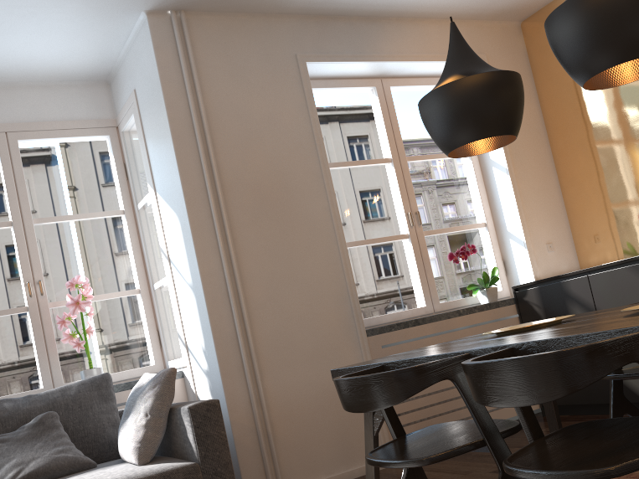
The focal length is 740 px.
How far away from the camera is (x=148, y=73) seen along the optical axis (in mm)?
4294

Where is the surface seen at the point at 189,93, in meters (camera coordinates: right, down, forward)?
(-0.72, -0.81, 4.17)

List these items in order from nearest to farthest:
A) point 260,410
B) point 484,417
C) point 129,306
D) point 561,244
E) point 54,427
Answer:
point 484,417
point 54,427
point 260,410
point 561,244
point 129,306

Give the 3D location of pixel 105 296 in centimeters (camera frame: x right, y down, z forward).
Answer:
(-136, 36, 468)

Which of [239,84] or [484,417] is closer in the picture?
[484,417]

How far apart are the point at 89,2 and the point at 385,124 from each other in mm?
2060

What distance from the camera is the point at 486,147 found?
308 cm

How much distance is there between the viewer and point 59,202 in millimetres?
55834

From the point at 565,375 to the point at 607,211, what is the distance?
3.79m

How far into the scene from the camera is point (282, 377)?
4084 mm

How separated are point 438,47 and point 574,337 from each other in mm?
3631

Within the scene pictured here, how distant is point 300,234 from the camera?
434 cm

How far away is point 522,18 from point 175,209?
3017mm

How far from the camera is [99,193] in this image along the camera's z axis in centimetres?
5418

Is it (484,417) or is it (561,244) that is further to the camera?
(561,244)

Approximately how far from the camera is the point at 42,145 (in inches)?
1055

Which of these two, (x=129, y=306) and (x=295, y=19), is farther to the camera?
(x=129, y=306)

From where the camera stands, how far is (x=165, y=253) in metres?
4.44

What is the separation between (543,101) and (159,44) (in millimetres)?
2838

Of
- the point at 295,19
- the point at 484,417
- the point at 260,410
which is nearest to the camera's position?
the point at 484,417

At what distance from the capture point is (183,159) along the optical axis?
4101 millimetres

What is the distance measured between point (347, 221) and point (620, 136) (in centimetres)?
4813

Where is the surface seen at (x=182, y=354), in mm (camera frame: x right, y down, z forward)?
(-819, 691, 4407)
